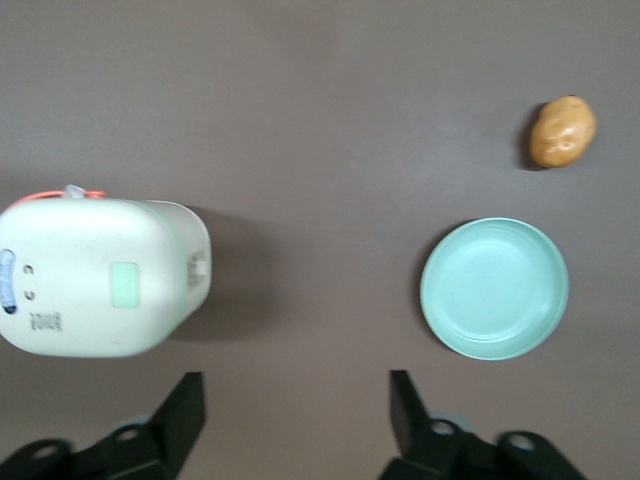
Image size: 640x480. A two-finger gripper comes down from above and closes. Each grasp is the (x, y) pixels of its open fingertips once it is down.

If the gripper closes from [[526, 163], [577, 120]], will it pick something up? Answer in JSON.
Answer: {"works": false, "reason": "finger_hits_object"}

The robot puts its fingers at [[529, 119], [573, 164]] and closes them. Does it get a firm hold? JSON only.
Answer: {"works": true}

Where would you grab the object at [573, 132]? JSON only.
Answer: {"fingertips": [[527, 119], [576, 165]]}

